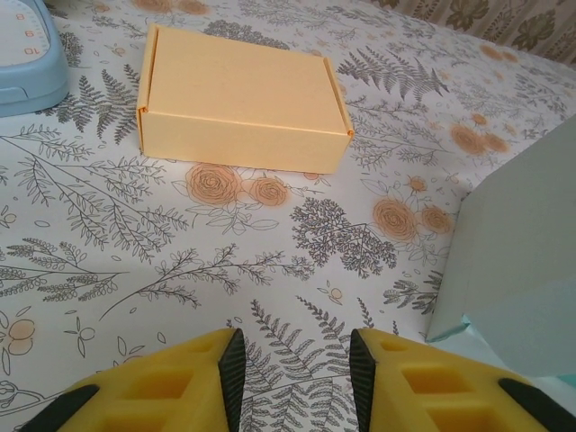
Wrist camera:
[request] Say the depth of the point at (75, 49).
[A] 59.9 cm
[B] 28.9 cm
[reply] [B] 28.9 cm
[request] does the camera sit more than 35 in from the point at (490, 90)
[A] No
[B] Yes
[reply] [A] No
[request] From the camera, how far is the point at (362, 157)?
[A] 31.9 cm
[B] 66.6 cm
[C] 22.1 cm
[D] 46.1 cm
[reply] [A] 31.9 cm
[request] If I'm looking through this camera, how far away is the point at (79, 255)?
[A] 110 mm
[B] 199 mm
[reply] [B] 199 mm
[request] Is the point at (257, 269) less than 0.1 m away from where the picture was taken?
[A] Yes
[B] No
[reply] [B] No
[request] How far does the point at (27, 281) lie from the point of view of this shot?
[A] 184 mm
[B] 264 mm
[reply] [A] 184 mm
